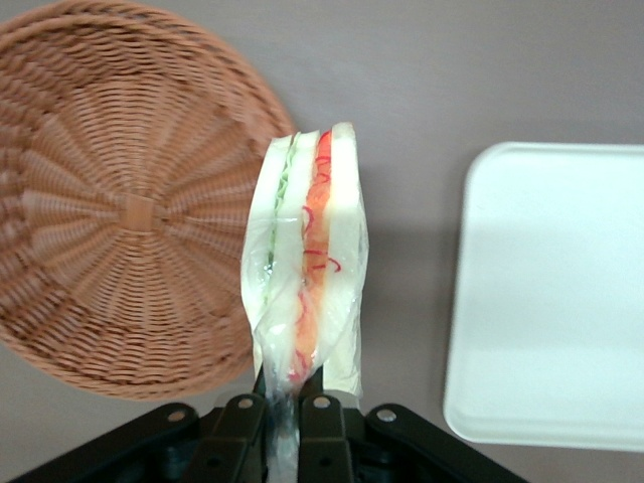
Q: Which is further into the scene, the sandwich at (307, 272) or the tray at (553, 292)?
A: tray
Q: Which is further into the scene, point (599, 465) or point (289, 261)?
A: point (599, 465)
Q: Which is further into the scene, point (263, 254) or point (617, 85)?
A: point (617, 85)
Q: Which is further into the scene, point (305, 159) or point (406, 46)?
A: point (406, 46)
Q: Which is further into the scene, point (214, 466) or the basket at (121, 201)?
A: basket at (121, 201)
